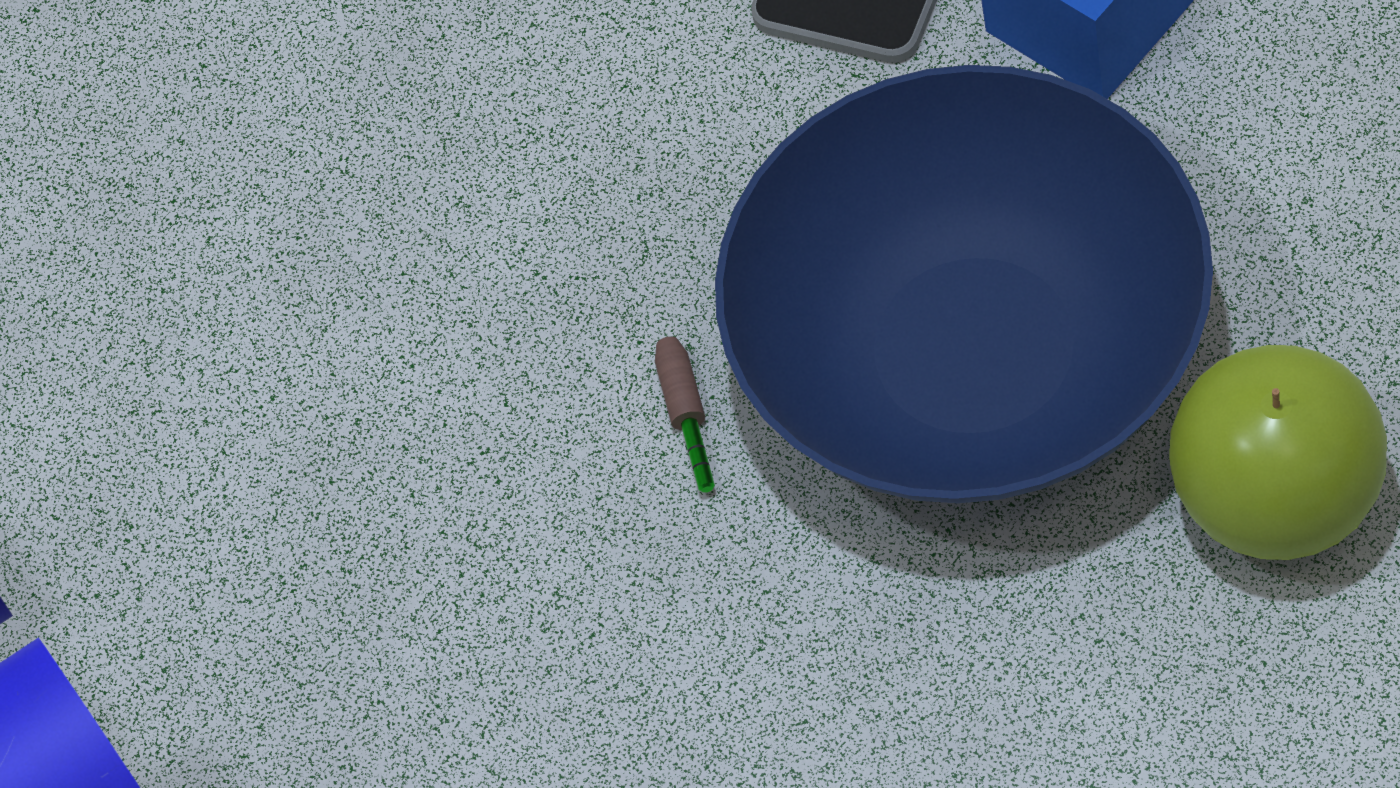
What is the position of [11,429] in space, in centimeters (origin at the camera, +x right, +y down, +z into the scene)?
(-26.3, 1.4, 159.4)

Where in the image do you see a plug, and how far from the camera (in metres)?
[684, 404], 1.543 metres

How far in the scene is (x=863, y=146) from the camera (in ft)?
5.111

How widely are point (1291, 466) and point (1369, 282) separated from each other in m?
0.131

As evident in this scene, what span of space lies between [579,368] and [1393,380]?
30.3 centimetres

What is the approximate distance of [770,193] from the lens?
1.541 meters

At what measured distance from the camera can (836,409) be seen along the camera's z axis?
5.032 ft

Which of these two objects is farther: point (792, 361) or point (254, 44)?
point (254, 44)

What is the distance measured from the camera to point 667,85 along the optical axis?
162.6 cm

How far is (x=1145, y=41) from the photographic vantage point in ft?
5.231

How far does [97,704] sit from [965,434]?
0.334 meters

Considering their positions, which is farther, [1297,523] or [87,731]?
[1297,523]

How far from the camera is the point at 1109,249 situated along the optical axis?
1.547 meters

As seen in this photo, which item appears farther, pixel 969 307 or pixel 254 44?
pixel 254 44

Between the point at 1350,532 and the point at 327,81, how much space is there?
1.482 feet

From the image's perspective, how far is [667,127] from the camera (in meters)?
1.617

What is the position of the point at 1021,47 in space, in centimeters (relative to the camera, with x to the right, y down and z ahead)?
(12.4, -13.4, 160.7)

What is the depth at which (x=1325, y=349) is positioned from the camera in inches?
60.29
